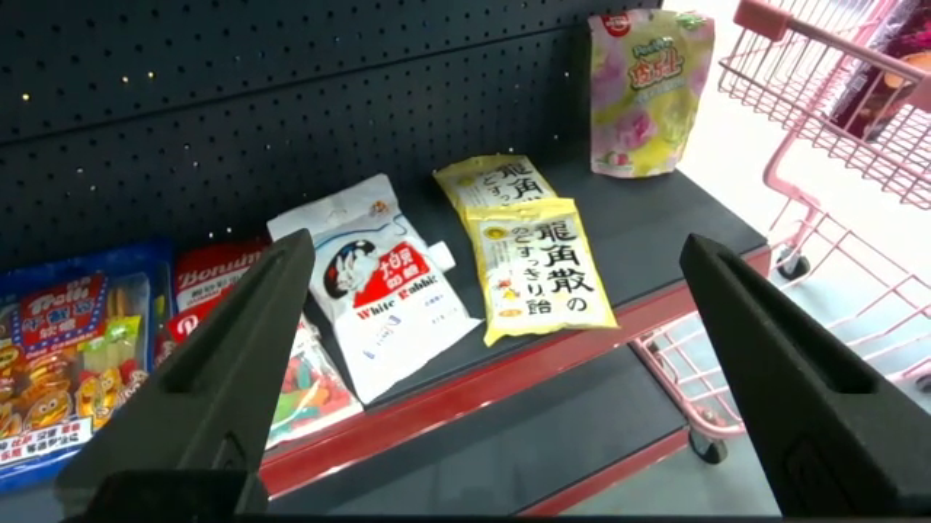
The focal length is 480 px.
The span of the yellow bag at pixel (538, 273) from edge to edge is 0.127 m.
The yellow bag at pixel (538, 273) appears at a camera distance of 0.506 m.
